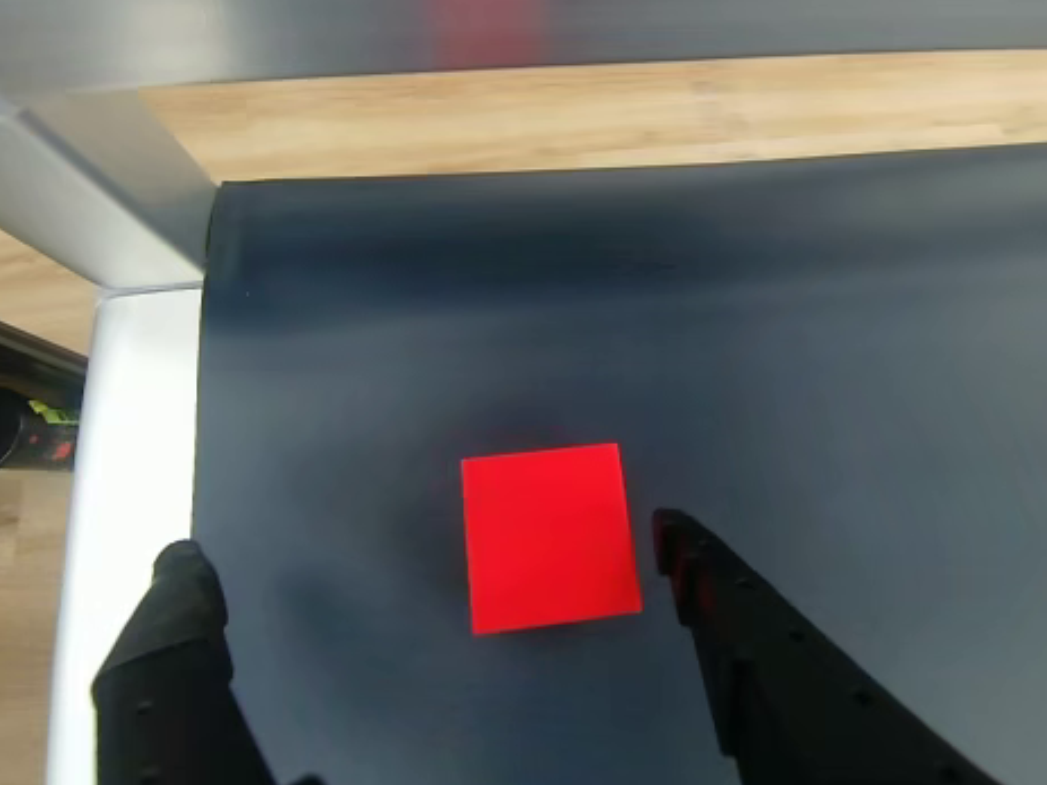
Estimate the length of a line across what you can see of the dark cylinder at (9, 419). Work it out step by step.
True size ≈ 9.7 cm
Endpoints: (9, 390), (9, 467)
Apparent size = 467 − 390 = 77 px
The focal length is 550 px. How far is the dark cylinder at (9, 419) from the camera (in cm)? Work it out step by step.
Distance from the camera = focal length × true size / apparent size = 550 × 9.7 / 77 = 69.3 cm
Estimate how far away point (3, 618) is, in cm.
76.4
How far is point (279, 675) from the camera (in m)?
0.12
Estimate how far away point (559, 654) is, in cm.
12.1
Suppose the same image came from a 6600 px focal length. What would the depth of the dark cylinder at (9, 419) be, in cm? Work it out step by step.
Distance from the camera = focal length × true size / apparent size = 6600 × 9.7 / 77 = 831.4 cm
